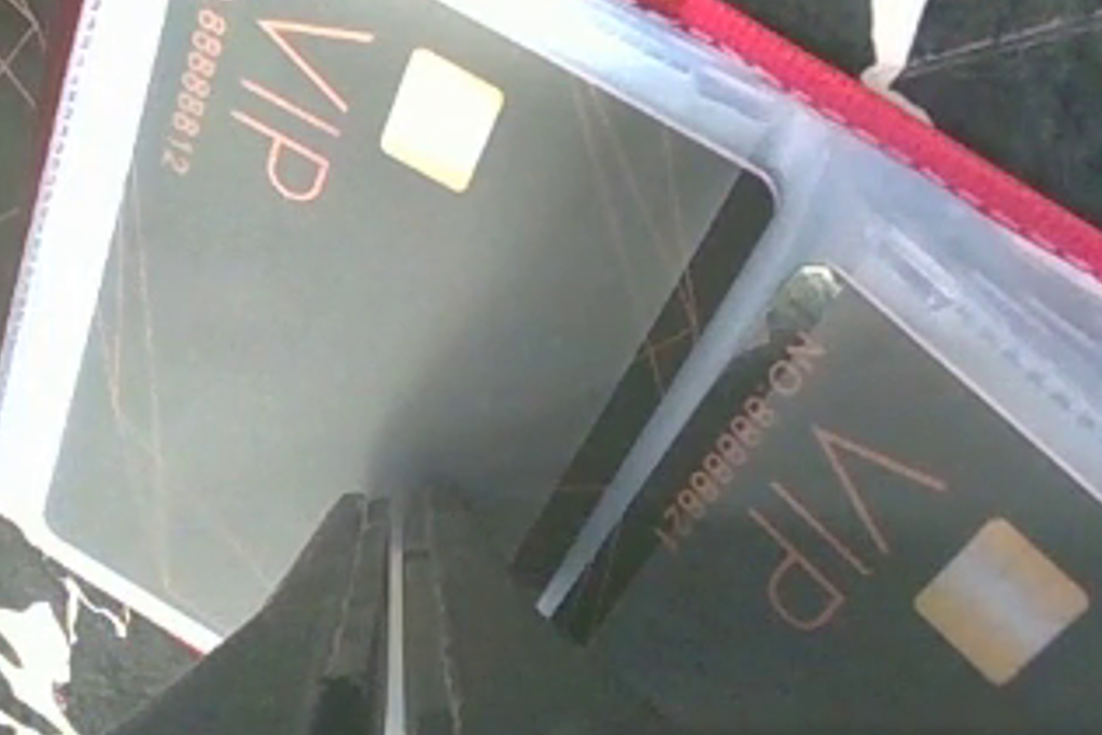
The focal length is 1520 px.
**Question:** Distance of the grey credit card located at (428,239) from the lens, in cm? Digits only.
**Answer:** 12.8

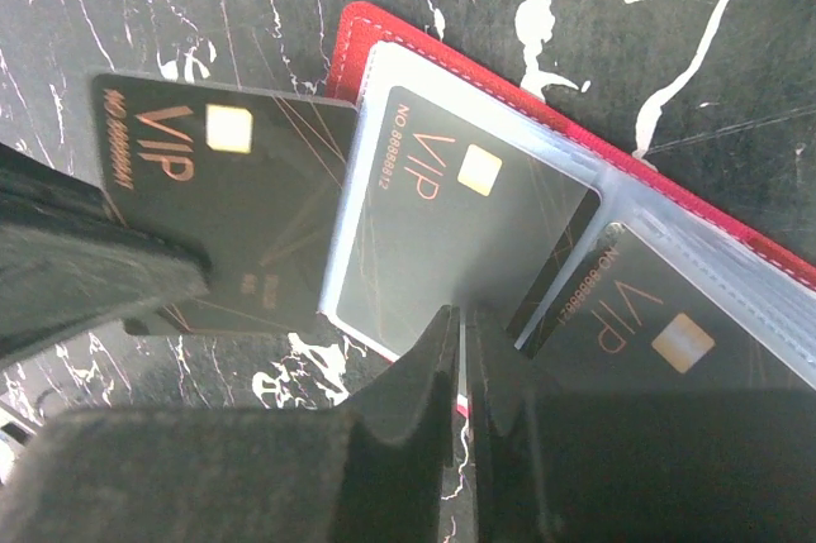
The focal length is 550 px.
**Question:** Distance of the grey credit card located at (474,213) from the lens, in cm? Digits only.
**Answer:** 12.8

